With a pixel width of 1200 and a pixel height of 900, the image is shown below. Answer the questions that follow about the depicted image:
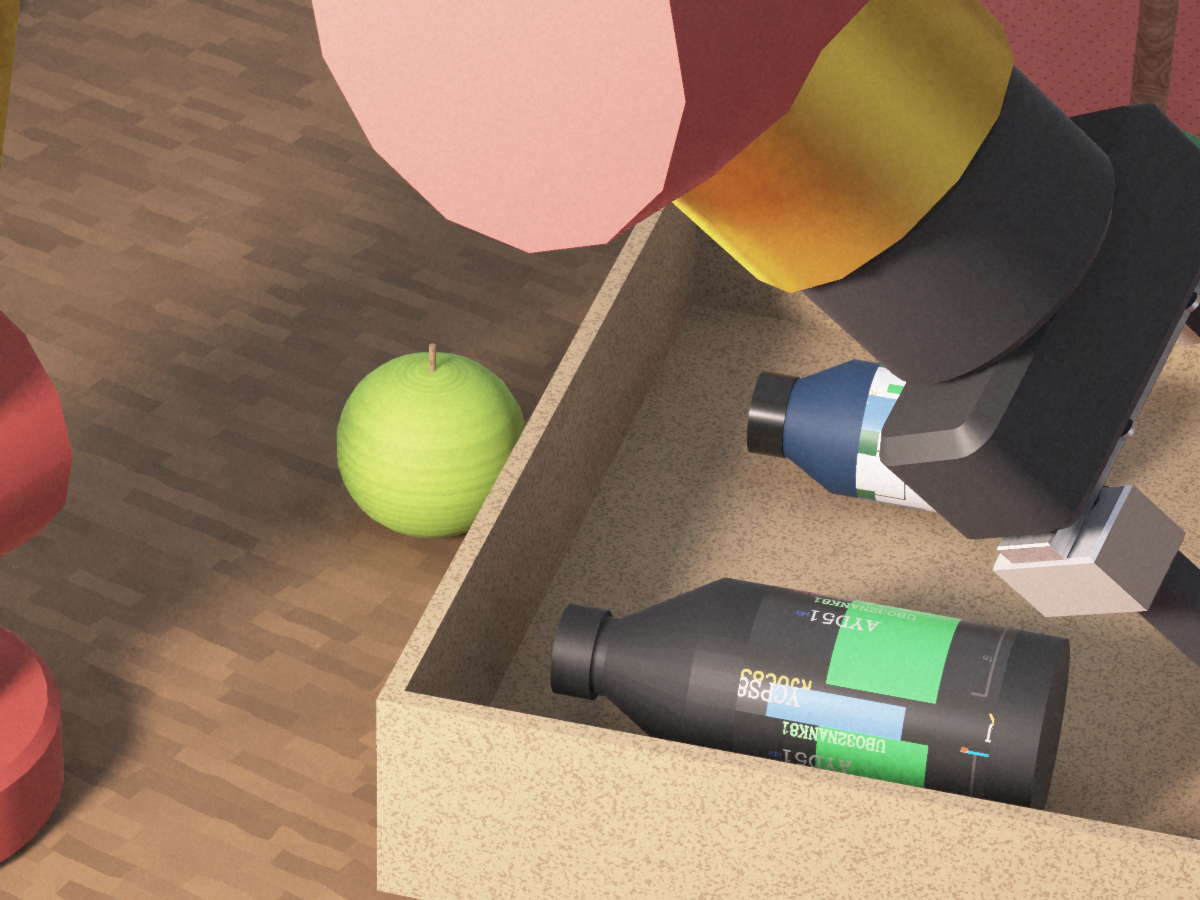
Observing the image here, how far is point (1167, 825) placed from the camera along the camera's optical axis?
1.385m

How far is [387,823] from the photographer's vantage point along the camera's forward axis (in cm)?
133.6

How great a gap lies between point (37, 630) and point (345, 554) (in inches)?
4.51

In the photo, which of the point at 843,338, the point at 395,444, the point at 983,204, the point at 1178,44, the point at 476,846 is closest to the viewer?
the point at 983,204

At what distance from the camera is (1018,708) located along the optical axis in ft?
4.397

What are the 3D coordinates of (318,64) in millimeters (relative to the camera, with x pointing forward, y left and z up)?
(1815, 120, 164)

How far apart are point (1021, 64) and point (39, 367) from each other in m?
2.092

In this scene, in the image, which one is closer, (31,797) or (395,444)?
(31,797)

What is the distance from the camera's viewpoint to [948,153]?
85.6 centimetres

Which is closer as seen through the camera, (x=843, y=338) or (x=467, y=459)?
(x=467, y=459)

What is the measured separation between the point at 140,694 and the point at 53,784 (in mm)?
72

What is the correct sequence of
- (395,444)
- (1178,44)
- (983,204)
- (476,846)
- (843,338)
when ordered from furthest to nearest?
(1178,44)
(843,338)
(395,444)
(476,846)
(983,204)

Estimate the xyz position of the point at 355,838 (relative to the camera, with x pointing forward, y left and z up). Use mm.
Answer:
(1373, 79, -125)

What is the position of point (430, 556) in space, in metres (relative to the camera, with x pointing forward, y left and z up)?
(1.508, 0.060, -0.038)

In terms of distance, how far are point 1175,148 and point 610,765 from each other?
0.436 m

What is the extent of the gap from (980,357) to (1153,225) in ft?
0.178

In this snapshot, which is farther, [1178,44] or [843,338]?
[1178,44]

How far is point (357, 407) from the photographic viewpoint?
1.494m

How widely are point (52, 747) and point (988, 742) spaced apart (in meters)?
0.298

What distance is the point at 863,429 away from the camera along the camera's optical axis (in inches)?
59.41

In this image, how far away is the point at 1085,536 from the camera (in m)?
0.900

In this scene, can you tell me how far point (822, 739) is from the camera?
1.354m

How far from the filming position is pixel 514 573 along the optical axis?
1433 millimetres
